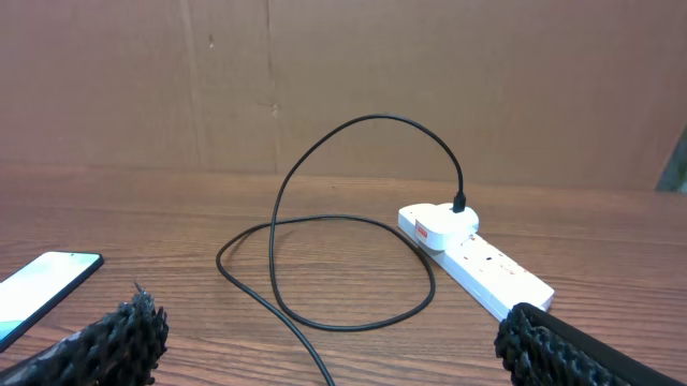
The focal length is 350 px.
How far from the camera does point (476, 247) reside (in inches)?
15.02

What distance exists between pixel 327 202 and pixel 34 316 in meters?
0.36

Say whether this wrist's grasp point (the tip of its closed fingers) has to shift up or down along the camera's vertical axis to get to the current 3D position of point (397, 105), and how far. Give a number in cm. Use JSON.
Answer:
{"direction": "up", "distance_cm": 17.6}

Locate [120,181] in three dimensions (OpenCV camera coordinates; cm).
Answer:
(-38.7, -1.7, 60.9)

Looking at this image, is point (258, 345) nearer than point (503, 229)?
Yes

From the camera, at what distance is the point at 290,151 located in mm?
624

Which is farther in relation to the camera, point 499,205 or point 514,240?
point 499,205

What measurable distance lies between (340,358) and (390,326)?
57 mm

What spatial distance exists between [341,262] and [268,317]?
0.11m

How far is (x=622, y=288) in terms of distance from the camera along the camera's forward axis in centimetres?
36.5

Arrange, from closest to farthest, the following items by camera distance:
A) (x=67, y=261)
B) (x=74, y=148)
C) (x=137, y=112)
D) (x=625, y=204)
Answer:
(x=67, y=261) < (x=625, y=204) < (x=137, y=112) < (x=74, y=148)

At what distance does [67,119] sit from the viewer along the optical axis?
0.64 metres

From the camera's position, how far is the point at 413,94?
0.56 m

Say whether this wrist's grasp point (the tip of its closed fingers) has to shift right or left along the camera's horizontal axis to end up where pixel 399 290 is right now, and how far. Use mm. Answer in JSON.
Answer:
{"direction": "right", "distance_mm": 62}

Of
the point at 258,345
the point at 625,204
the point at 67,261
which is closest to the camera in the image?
the point at 258,345

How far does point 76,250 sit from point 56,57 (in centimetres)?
38.1

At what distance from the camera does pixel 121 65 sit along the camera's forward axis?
1.928 ft

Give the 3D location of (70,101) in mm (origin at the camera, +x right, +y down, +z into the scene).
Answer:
(-489, -163, 623)

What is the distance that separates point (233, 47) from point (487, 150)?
45.2 cm

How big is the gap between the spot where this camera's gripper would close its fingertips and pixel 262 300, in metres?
0.24

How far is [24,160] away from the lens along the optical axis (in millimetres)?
686

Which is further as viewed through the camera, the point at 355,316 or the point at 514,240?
the point at 514,240

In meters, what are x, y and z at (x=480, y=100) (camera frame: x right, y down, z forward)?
(0.223, -0.146, 0.554)

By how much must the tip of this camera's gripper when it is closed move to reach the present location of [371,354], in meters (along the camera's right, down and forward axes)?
(0.027, 0.103, 0.200)

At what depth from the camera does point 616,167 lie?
577 mm

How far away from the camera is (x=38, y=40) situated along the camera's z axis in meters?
0.58

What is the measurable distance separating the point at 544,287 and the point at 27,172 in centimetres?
85.6
